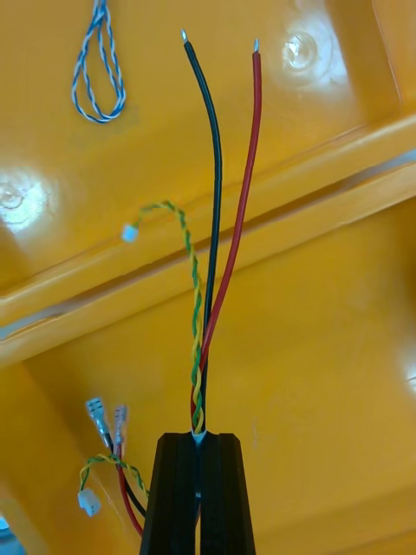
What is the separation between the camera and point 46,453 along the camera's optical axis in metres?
0.242

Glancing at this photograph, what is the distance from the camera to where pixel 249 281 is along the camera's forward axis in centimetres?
23.8

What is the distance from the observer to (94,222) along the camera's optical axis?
233 mm

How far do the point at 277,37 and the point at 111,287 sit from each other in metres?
0.178

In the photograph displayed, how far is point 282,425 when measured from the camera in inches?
10.31

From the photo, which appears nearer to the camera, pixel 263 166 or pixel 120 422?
pixel 263 166

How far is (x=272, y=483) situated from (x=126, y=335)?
169 mm

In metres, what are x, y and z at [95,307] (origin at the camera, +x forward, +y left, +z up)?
(0.180, 0.055, -0.016)

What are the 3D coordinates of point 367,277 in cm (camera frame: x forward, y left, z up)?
(23.4, -11.4, -0.1)

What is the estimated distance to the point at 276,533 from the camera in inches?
11.26

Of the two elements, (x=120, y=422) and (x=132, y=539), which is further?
(x=132, y=539)

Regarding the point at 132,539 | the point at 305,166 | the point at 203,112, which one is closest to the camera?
the point at 305,166

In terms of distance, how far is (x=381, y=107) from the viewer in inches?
8.30

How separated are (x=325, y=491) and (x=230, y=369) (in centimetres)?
13.3

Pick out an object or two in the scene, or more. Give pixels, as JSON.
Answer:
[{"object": "red-black-yellow cable", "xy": [198, 382]}]

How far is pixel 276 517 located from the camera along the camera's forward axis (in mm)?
282

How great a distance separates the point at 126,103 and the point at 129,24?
4.4 cm

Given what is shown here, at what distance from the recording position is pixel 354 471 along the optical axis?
269 millimetres
